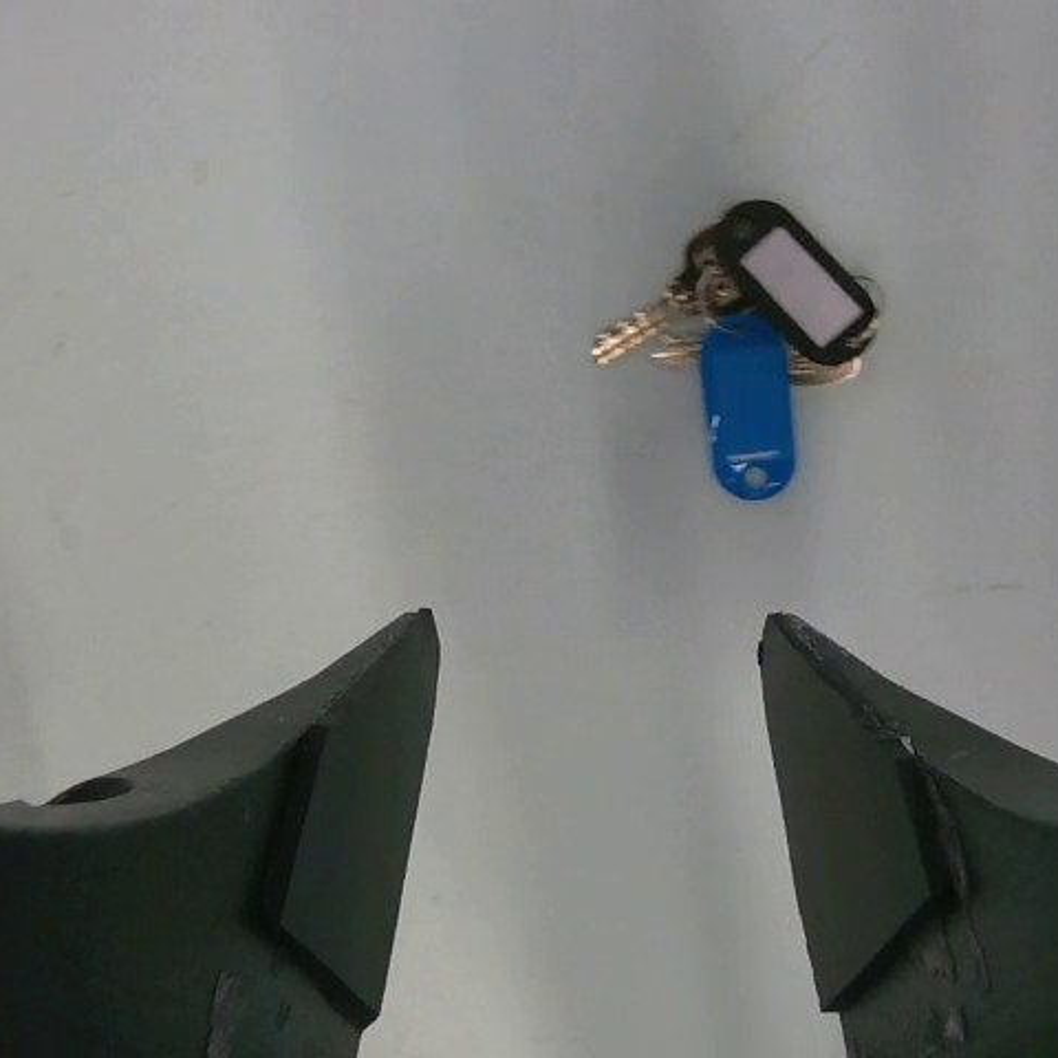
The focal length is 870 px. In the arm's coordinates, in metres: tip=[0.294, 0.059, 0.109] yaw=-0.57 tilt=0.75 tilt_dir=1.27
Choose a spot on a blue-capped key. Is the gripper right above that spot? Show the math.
Blue-capped key: at (743, 364)
Going straight down, the gripper lands at: (687, 535)
Gap right in the picture ≈ 0.015 m
Gap up in the picture ≈ 0.047 m
Picture right, in the arm's axes = (cos(yaw), sin(yaw)) = (cos(-0.57), sin(-0.57)) = (0.842, -0.540)
Picture up, in the arm's axes = (-sin(yaw), cos(yaw)) = (0.540, 0.842)
Move = gap right · picture right + gap up · picture up = 0.015 · (0.842, -0.540) + 0.047 · (0.540, 0.842) = (0.038, 0.031) m
Target = tip + move = (0.294, 0.059) + (0.038, 0.031) = (0.332, 0.090) m
Distance to move = √(0.038² + 0.031²) = 0.049 m
Lined up (within 0.02 m)? 0.049 ≥ 0.02, so no
